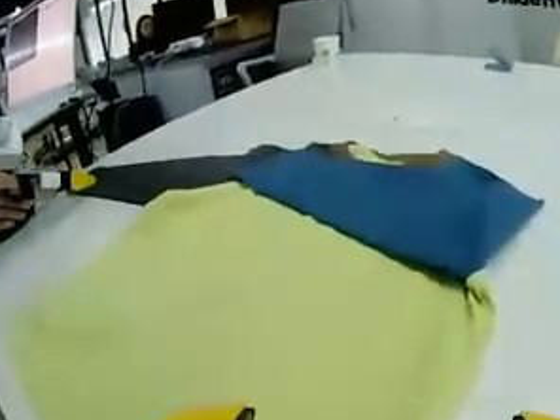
Out of the blue garment at column 396, row 205 and the pale yellow sheet at column 245, row 337, which is closer in?
(A) the blue garment
(B) the pale yellow sheet
Answer:
(B) the pale yellow sheet
How far from the pale yellow sheet at column 245, row 337 is the long dark grey cloth strip at column 169, row 176?
(A) 0.340 m
(B) 0.952 m
(C) 0.569 m
(D) 1.593 m
Answer:
(A) 0.340 m
is the camera less than 1 m away from the long dark grey cloth strip at column 169, row 176
(A) No
(B) Yes
Answer:
(B) Yes
Compute the norm of the vector from the blue garment at column 396, row 205 to the surface at column 294, row 63.
(A) 1.280 m
(B) 3.966 m
(C) 2.253 m
Answer:
(C) 2.253 m
What's the length of the vector from the surface at column 182, row 110 to the surface at column 436, row 97?
(A) 3.624 m
(B) 6.109 m
(C) 2.150 m
(D) 1.275 m
Answer:
(C) 2.150 m
I'd like to know which is nearer the camera: the surface at column 434, row 10 or the surface at column 517, row 63.
(A) the surface at column 434, row 10
(B) the surface at column 517, row 63
Answer:
(B) the surface at column 517, row 63
Of the surface at column 294, row 63 and the surface at column 176, row 207, which one is farther from the camera?
(A) the surface at column 176, row 207
(B) the surface at column 294, row 63
Answer:
(B) the surface at column 294, row 63
